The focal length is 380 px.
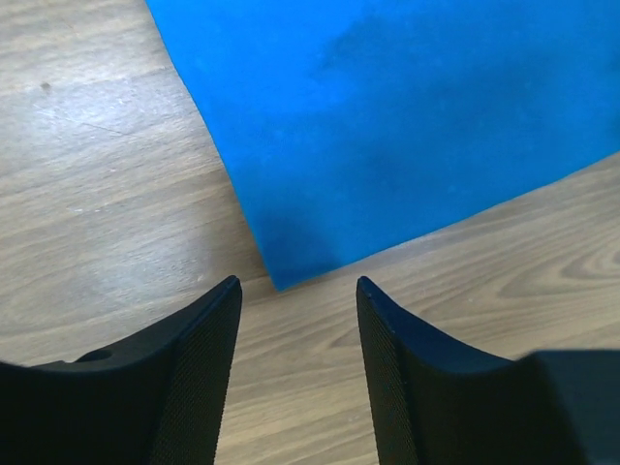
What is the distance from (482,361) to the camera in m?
0.07

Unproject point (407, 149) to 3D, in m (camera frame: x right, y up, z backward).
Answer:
(0.038, 0.035, -0.151)

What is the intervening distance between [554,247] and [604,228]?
28mm

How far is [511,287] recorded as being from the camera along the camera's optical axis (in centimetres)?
19.5

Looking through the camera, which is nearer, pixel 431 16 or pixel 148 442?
pixel 148 442

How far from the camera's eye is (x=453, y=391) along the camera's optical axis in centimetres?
4.6

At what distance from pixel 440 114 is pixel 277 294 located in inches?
4.11

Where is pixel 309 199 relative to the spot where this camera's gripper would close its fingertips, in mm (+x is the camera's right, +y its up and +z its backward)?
(5, 34, -2)

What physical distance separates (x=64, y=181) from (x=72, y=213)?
13 mm

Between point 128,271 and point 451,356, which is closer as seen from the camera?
point 451,356

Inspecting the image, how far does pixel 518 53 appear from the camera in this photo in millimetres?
144

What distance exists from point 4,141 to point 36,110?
0.69 inches

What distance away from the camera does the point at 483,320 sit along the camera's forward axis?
7.88 inches

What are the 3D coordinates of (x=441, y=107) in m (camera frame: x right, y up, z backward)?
(0.050, 0.051, -0.147)

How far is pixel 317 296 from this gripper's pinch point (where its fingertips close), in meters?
0.04

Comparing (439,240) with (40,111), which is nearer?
(40,111)

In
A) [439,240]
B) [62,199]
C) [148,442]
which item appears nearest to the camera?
[148,442]

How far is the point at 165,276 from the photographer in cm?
16.7

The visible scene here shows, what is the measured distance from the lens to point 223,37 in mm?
129

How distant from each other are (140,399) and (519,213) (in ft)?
0.59

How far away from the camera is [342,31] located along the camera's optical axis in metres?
0.13

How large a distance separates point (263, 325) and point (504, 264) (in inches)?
4.86

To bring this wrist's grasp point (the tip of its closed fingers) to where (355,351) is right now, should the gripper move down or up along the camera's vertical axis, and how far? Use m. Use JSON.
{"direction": "down", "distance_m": 0.040}

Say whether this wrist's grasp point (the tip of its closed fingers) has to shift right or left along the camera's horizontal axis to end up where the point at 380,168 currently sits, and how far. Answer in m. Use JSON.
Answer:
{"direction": "right", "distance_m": 0.033}

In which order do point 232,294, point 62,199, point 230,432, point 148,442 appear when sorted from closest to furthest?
point 148,442 → point 232,294 → point 62,199 → point 230,432

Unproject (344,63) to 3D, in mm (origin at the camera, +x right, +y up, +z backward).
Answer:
(12, 64, -138)

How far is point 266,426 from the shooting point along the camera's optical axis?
20.5 cm
